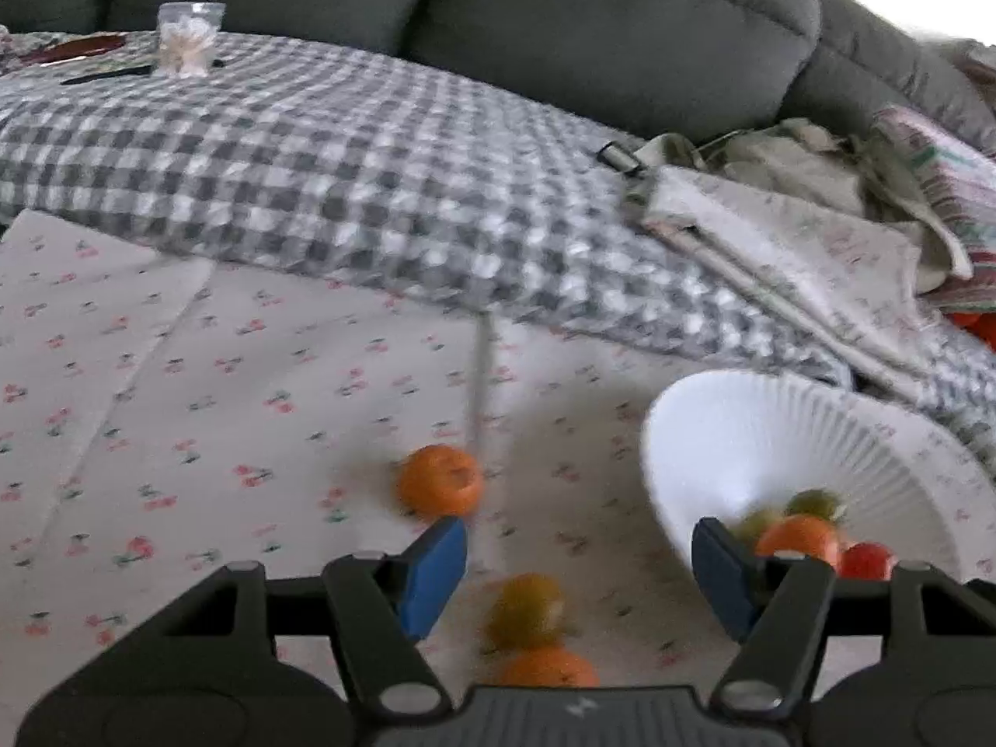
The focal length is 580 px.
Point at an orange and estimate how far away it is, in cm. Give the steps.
Pixel: (442, 481)
Endpoints: (398, 480), (482, 480)
Size in the image = 482 - 398 = 84 px
Real size: about 3.7 cm
Depth = focal length * real size / size in the image = 580 * 3.7 / 84 = 25.5 cm
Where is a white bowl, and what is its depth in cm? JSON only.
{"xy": [732, 443], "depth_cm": 33.7}
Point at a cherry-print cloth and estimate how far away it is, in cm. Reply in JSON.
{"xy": [166, 418], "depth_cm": 23.1}
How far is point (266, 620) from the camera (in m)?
0.07
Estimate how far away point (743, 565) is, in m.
0.10
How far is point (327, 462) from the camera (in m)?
0.25
